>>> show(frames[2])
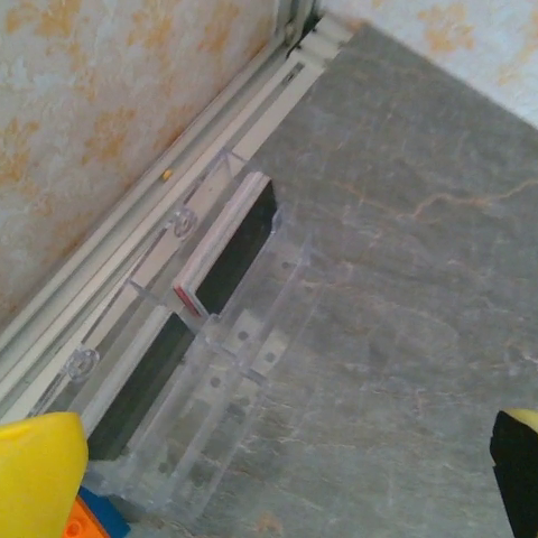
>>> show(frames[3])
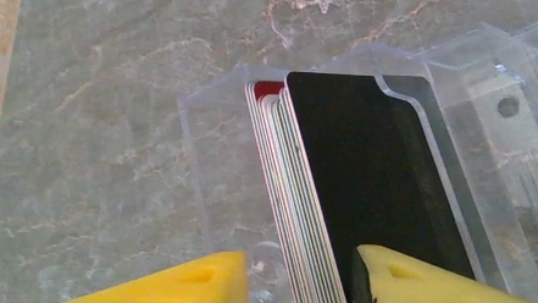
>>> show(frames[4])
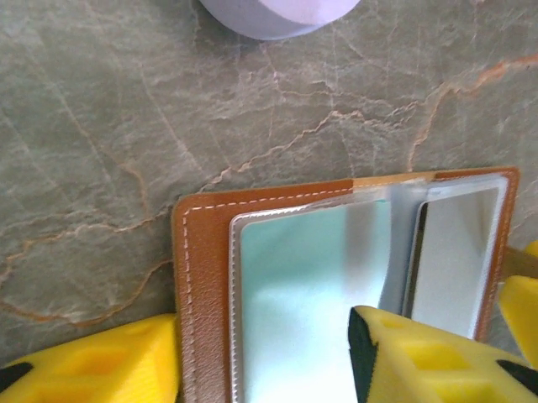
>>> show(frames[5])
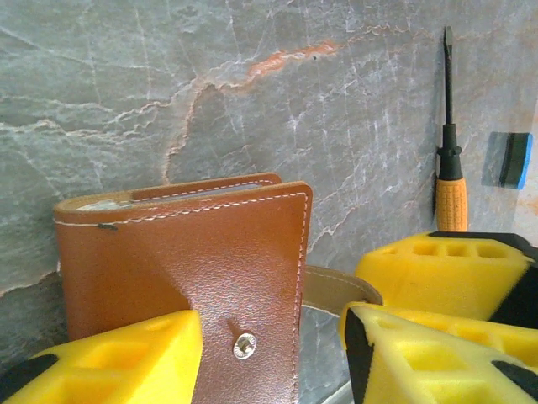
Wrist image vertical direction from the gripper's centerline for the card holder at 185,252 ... Up
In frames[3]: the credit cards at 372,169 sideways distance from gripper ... Right: 1.9 cm
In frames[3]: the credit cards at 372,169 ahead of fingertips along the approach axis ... 2.9 cm
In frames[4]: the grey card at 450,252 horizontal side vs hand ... Right
